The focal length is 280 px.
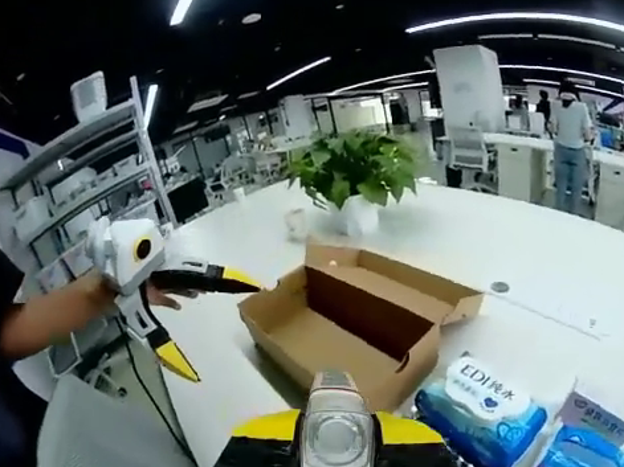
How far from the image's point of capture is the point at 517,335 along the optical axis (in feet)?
1.109

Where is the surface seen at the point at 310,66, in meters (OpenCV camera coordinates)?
(-0.109, -3.373, 4.893)

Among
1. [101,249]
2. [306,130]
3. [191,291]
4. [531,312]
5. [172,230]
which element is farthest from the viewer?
[306,130]

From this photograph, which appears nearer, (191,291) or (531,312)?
(191,291)

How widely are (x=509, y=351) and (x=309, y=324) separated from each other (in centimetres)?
35.4

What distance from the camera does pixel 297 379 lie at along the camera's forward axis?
1.122 ft

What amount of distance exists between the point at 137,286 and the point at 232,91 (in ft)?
20.528

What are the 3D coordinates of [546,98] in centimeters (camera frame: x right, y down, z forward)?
(451.2, -308.3, 369.6)

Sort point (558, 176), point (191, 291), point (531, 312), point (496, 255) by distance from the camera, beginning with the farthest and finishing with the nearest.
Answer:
point (558, 176) > point (496, 255) > point (531, 312) > point (191, 291)

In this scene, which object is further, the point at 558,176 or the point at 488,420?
the point at 558,176

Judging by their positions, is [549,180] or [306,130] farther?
[306,130]

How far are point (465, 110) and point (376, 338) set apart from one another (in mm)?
5422

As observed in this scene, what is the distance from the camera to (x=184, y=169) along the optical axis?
558.0 cm

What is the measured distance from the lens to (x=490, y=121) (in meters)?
4.067

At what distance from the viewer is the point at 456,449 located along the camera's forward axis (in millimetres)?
210

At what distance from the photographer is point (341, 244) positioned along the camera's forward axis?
79.1 cm

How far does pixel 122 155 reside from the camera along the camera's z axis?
3.376 metres

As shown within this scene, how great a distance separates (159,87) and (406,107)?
4.749 m

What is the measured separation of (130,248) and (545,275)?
2.336 ft

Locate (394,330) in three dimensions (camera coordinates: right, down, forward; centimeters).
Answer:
(11.8, 13.8, 37.3)

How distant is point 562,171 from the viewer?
1.774m

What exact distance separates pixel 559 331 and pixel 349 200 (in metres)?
0.599

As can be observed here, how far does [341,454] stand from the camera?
0.076 metres
